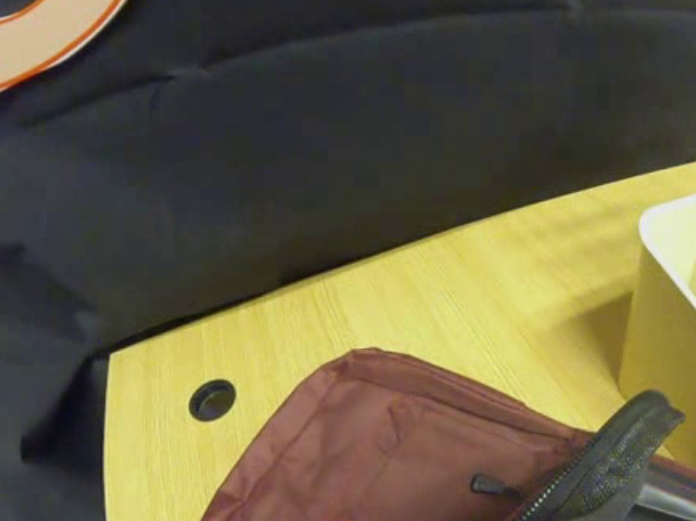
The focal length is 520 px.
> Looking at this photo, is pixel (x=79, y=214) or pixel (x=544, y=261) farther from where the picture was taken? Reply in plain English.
Pixel (x=544, y=261) is further away.
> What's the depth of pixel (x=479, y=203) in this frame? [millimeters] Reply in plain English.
I'd say 606 millimeters.
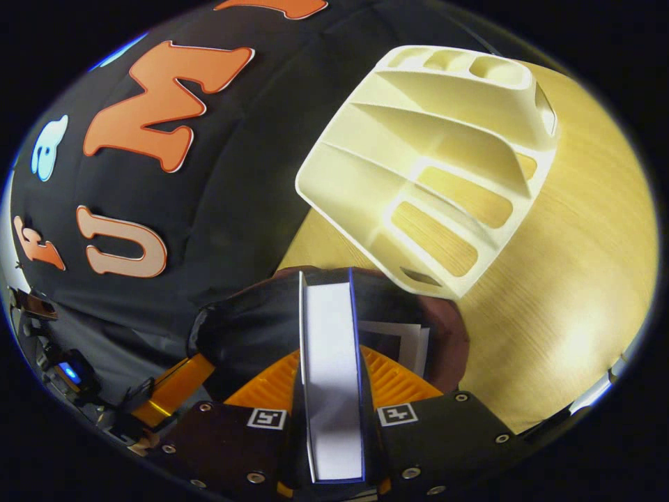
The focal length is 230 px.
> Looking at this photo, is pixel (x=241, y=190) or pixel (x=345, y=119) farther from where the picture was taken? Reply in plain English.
Pixel (x=241, y=190) is further away.
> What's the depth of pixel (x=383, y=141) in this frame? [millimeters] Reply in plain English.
I'd say 298 millimeters.
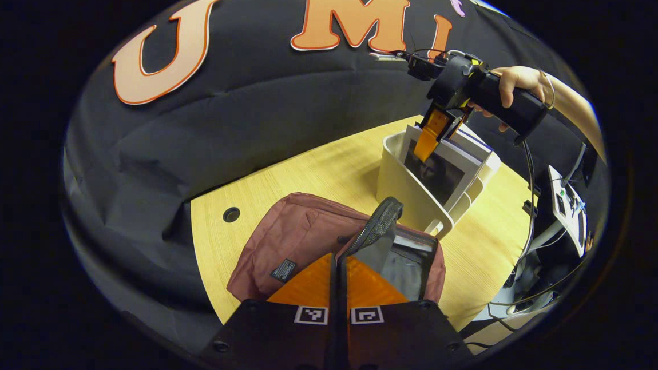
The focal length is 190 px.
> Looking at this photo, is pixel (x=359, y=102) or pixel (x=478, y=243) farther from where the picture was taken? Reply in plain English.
Pixel (x=359, y=102) is further away.
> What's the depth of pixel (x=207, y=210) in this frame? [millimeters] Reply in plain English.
I'd say 500 millimeters.
